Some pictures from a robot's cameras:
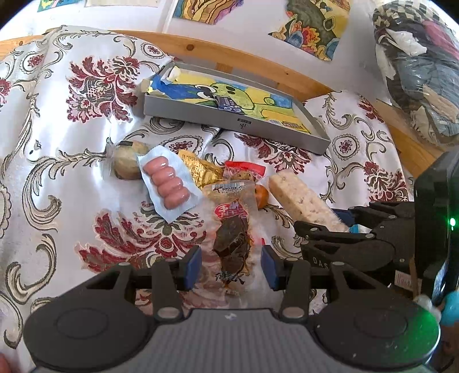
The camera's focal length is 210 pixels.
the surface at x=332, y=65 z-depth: 57.3 centimeters.
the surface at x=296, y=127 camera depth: 41.5 centimeters.
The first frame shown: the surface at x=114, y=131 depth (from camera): 27.8 centimeters.
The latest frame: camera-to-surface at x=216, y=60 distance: 48.9 centimeters.
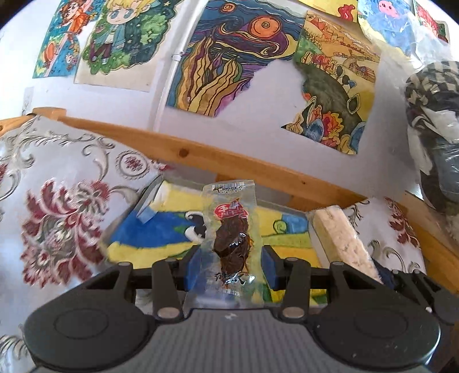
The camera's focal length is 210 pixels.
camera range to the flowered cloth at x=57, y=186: 24.8 centimeters.
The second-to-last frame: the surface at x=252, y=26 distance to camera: 48.2 centimeters.
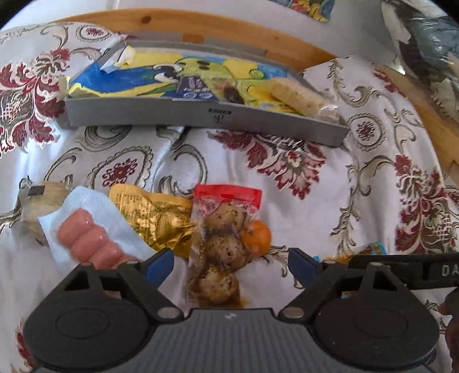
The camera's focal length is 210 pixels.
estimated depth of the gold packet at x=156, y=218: 15.8 centimeters.
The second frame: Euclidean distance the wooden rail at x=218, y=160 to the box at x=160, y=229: 20.1 centimeters.
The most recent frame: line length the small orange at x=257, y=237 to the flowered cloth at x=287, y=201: 6.5 centimeters.
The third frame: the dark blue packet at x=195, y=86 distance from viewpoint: 20.4 centimeters.
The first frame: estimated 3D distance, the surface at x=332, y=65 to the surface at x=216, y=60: 41.5 centimeters.
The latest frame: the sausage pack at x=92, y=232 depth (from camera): 12.4 centimeters.
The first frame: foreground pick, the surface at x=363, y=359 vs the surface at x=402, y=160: The surface at x=363, y=359.
